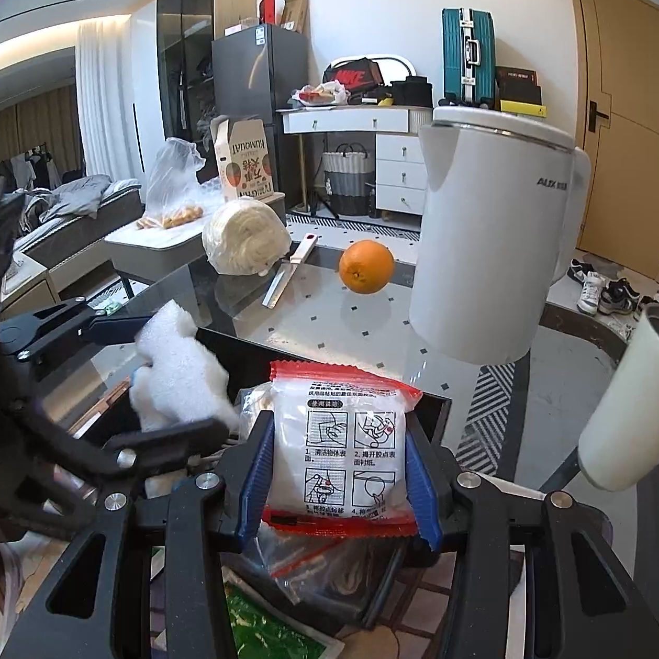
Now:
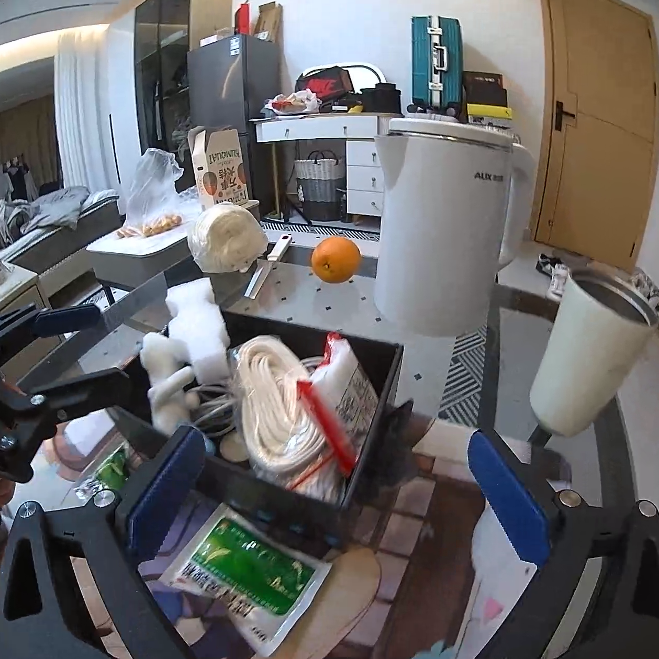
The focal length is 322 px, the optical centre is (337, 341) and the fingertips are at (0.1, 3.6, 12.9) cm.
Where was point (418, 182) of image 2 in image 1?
[469, 184]
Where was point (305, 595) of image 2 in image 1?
out of view
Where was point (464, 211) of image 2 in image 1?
[522, 223]
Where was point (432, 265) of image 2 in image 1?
[482, 284]
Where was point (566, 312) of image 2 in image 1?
[631, 357]
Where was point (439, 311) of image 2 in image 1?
[486, 336]
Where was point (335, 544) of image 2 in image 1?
[350, 622]
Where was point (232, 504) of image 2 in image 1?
[236, 567]
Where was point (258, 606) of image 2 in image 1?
out of view
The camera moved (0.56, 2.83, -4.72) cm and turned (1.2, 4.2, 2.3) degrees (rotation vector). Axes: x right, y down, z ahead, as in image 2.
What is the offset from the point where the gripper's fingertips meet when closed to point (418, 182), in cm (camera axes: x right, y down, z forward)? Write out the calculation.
Same point in image 1: (469, 184)
Lens distortion: too large to triangulate
Estimated depth ~ 26.1 cm
Right of the camera ~ 7.4 cm
Down from the camera ~ -14.4 cm
Offset = (right, down, depth) - fingertips = (7.4, -14.4, 26.1) - (0.1, 3.6, 12.9) = (7.3, -18.0, 13.2) cm
Between the fingers? no
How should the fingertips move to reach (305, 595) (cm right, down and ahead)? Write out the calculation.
Same point in image 1: out of view, so can't triangulate
Estimated depth ~ 13.9 cm
Right of the camera ~ -1.8 cm
Down from the camera ~ 14.4 cm
Offset = (right, down, depth) - fingertips = (-1.8, 14.4, 13.9) - (0.1, 3.6, 12.9) = (-1.9, 10.8, 1.0) cm
Between the fingers? no
